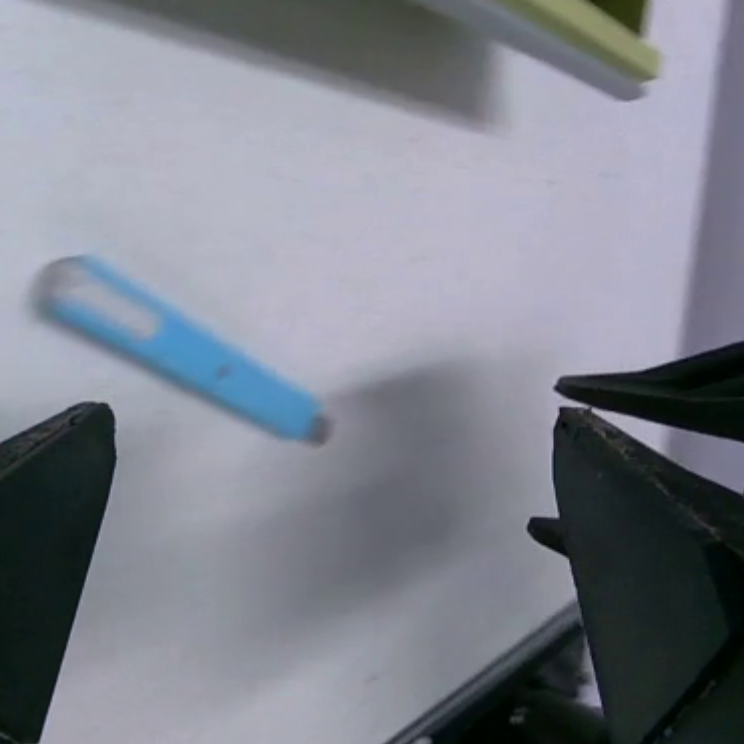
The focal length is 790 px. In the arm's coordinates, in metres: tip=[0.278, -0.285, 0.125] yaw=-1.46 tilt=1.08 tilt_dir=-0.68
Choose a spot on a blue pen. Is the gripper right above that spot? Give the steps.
Blue pen: at (89, 297)
Spot straight below the gripper: (20, 344)
Offset right in the picture ≈ 0.015 m
Offset up in the picture ≈ 0.011 m
Picture right, in the arm's axes = (cos(yaw), sin(yaw)) = (cos(-1.46), sin(-1.46)) = (0.111, -0.994)
Picture up, in the arm's axes = (-sin(yaw), cos(yaw)) = (0.994, 0.111)
Move = offset right · picture right + offset up · picture up = 0.015 · (0.111, -0.994) + 0.011 · (0.994, 0.111) = (0.013, -0.014) m
Goal = tip + move = (0.278, -0.285) + (0.013, -0.014) = (0.291, -0.299) m
Length of the move = √(0.013² + (-0.014)²) = 0.019 m
Lined up (within 0.02 m)? 0.019 < 0.02, so yes
